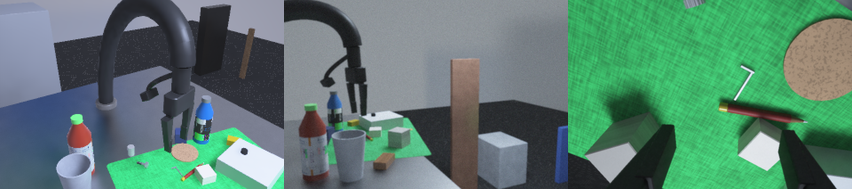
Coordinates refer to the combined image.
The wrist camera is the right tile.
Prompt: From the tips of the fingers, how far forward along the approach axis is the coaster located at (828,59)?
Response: About 9.5 cm

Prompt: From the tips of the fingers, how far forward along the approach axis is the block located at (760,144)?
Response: About 7.5 cm

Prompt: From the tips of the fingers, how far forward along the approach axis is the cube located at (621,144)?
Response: About 5.3 cm

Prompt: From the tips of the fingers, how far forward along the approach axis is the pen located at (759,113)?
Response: About 9.4 cm

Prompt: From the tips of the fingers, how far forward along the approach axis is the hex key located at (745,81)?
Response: About 9.9 cm

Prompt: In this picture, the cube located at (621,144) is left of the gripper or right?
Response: Left

